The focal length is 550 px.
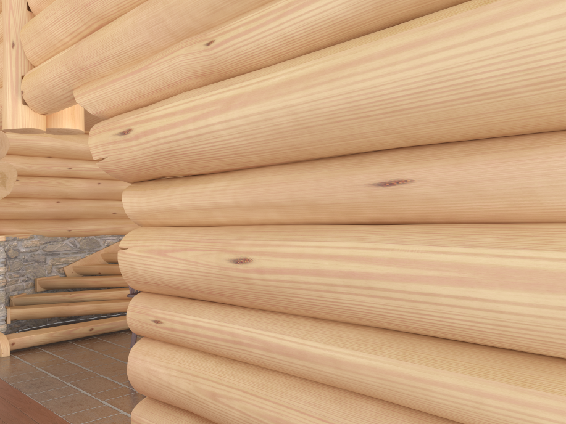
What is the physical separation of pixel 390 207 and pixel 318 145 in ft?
1.50

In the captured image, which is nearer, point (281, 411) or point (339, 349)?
point (339, 349)

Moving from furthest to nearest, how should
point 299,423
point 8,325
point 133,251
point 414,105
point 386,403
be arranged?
point 8,325
point 133,251
point 299,423
point 386,403
point 414,105

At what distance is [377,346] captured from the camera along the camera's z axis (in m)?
2.26

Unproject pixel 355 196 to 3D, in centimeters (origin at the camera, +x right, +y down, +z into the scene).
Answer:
(32, -7, 239)

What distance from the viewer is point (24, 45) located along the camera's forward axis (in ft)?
17.2

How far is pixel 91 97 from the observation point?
4201mm

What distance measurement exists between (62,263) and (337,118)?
798 centimetres

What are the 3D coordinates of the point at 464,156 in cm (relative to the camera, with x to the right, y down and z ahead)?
(68, -21, 205)

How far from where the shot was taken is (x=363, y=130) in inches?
89.7

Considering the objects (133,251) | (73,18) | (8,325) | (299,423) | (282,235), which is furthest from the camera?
(8,325)

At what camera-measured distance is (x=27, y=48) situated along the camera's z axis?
5.23 meters

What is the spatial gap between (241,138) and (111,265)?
7066 mm

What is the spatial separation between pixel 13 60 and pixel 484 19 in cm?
488

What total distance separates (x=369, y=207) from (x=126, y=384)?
415 centimetres

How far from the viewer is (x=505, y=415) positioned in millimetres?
1823

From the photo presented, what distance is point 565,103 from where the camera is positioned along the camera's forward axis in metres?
1.74

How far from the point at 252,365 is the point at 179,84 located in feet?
5.78

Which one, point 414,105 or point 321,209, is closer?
point 414,105

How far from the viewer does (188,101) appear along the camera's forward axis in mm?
3161

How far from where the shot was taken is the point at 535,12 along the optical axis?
1.71 meters

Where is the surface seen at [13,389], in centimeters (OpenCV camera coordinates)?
(-271, 178, 548)

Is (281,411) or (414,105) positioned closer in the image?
(414,105)
